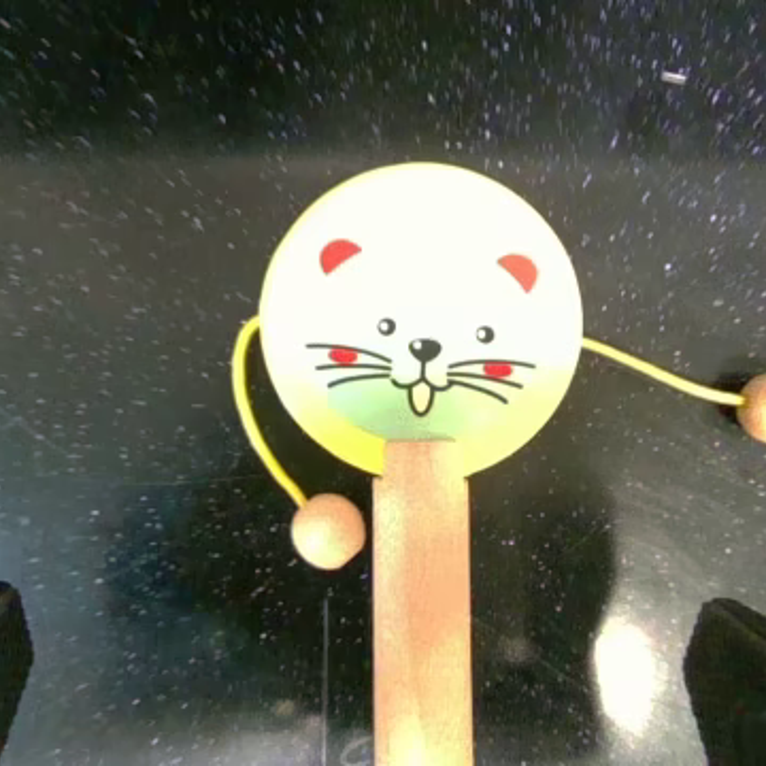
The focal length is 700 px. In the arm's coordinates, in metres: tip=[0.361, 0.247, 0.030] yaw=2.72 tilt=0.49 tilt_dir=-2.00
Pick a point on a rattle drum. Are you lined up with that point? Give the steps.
Rattle drum: pixel (422, 350)
Where the gripper would land: (360, 592)
Offset right in the picture ≈ 0.008 m
Offset up in the picture ≈ 0.036 m
Picture right, in the arm's axes = (cos(yaw), sin(yaw)) = (cos(2.72), sin(2.72)) = (-0.912, 0.409)
Picture up, in the arm's axes = (-sin(yaw), cos(yaw)) = (-0.409, -0.912)
Move = offset right × picture right + offset up × picture up = 0.008 × (-0.912, 0.409) + 0.036 × (-0.409, -0.912) = (-0.022, -0.030) m
New position = tip + move = (0.361, 0.247) + (-0.022, -0.030) = (0.339, 0.217) m
Length of the move = √((-0.022)² + (-0.030)²) = 0.037 m
Lined up (within 0.02 m)? 0.037 ≥ 0.02, so no
